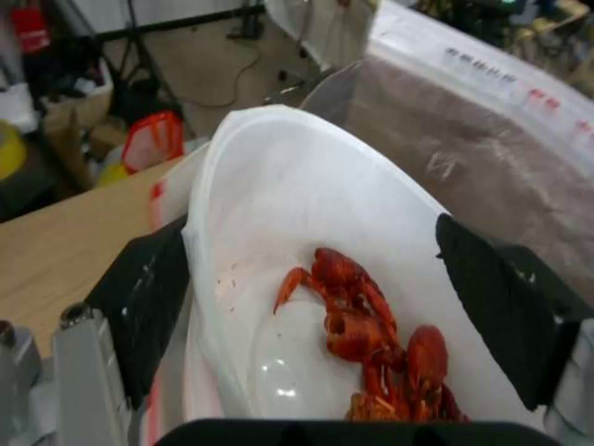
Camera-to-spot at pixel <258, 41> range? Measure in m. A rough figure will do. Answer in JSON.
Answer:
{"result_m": 2.7}
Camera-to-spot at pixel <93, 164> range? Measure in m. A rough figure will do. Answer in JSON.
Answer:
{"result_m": 1.5}
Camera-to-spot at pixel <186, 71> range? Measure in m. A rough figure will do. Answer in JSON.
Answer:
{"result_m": 2.3}
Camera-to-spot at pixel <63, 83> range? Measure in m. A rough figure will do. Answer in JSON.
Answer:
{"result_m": 1.6}
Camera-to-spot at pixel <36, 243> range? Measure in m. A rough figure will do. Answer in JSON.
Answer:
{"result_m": 0.5}
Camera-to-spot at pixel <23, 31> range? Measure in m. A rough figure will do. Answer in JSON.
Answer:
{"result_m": 1.8}
